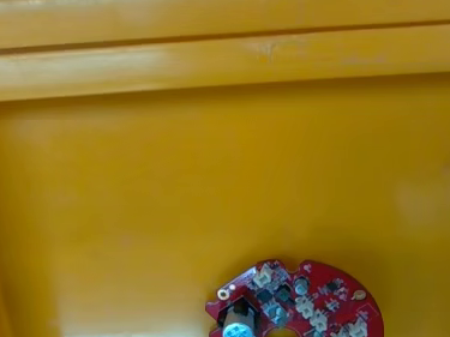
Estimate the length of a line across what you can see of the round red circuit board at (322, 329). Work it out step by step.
Actual size ≈ 8.9 cm
Edges: (214, 329), (383, 329)
Size in the image = 383 − 214 = 169 px
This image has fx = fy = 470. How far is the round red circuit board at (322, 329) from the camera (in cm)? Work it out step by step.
Distance from the camera = focal length × actual size ÷ size in the image = 470 × 8.9 ÷ 169 = 24.8 cm
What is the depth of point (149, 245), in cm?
24.6
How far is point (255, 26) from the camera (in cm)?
15.2
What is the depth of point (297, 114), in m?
0.224
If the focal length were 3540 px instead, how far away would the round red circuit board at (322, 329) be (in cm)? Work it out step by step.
Distance from the camera = focal length × actual size ÷ size in the image = 3540 × 8.9 ÷ 169 = 186.4 cm
